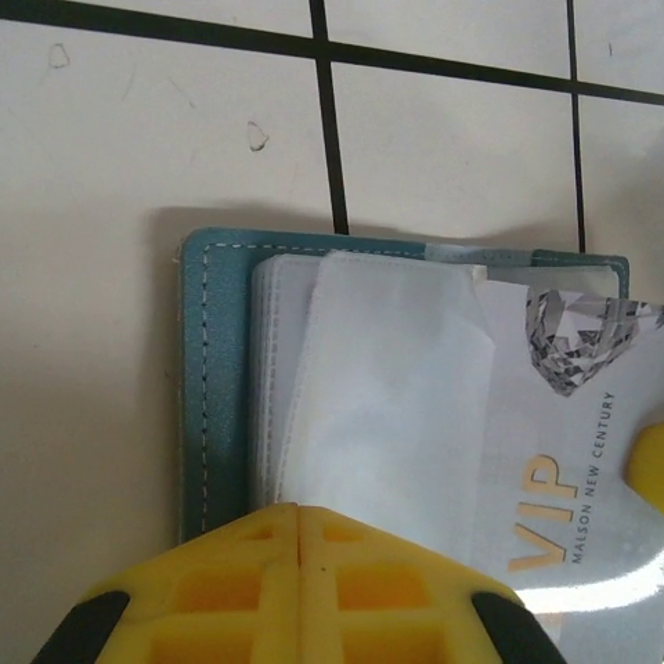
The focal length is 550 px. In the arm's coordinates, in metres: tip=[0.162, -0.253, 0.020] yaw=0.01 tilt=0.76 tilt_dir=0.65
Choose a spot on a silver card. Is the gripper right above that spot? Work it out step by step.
Silver card: pixel (592, 457)
Where the gripper would land: (251, 513)
Offset right in the picture ≈ 0.069 m
Offset up in the picture ≈ 0.006 m
Picture right, in the arm's axes = (cos(yaw), sin(yaw)) = (cos(0.01), sin(0.01)) = (1.000, 0.010)
Picture up, in the arm's axes = (-sin(yaw), cos(yaw)) = (-0.010, 1.000)
Move = offset right · picture right + offset up · picture up = 0.069 · (1.000, 0.010) + 0.006 · (-0.010, 1.000) = (0.069, 0.007) m
Goal = tip + move = (0.162, -0.253) + (0.069, 0.007) = (0.231, -0.246) m
Length of the move = √(0.069² + 0.007²) = 0.069 m
Lined up (within 0.02 m)? 0.069 ≥ 0.02, so no
